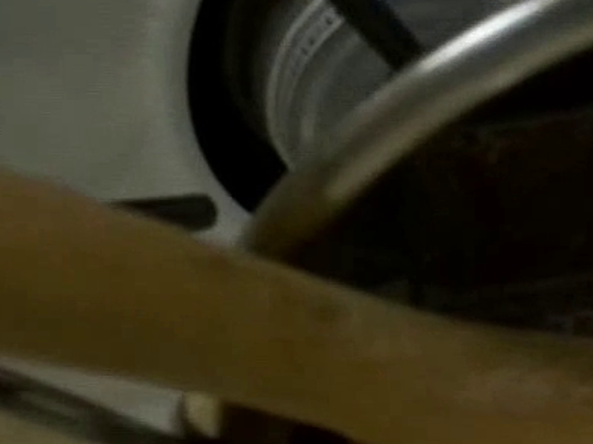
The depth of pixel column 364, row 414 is 0.139 m.
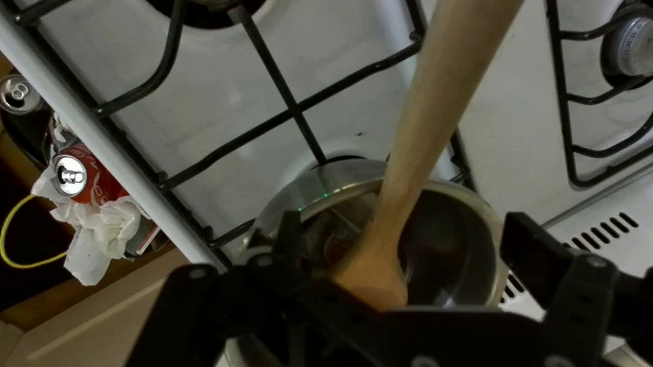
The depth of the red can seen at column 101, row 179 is 0.475 m.
